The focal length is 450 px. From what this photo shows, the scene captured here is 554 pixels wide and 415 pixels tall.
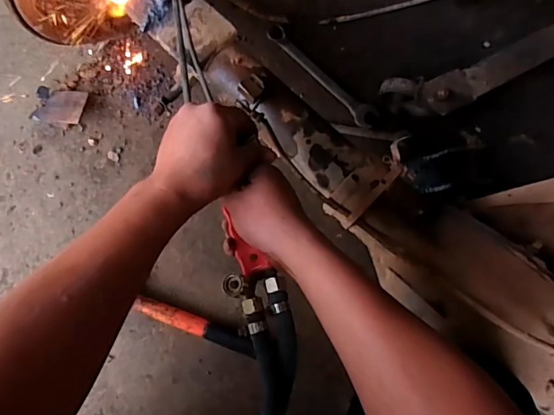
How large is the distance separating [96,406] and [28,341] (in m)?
0.46

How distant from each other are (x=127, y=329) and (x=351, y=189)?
1.372 feet

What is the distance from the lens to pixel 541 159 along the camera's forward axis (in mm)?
734

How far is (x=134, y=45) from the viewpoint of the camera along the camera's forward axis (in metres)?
0.78

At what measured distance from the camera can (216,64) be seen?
0.59m

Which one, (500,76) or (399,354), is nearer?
(399,354)

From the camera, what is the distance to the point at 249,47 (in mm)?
801

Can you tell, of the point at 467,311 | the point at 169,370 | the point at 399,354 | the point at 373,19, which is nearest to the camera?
the point at 399,354

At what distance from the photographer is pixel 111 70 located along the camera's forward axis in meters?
0.78

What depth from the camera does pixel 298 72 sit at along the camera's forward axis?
2.588ft

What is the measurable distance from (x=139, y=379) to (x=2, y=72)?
23.00 inches

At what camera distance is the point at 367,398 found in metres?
0.36

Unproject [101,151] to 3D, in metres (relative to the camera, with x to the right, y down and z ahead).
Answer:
(-0.303, -0.098, 0.755)

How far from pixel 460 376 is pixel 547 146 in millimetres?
561

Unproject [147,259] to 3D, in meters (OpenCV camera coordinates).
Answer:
(-0.109, 0.043, 0.376)

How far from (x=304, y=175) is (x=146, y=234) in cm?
27.2

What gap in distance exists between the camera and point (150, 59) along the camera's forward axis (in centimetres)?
78.1

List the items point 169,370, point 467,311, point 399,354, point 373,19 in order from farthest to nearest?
point 373,19, point 169,370, point 467,311, point 399,354

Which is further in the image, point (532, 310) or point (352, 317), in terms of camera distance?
point (532, 310)

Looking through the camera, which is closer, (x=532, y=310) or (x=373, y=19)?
(x=532, y=310)

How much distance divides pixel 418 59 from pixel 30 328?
69.6cm

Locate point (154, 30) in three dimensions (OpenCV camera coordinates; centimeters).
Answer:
(-17.0, -24.6, 59.8)

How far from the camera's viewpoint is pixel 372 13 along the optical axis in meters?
0.79
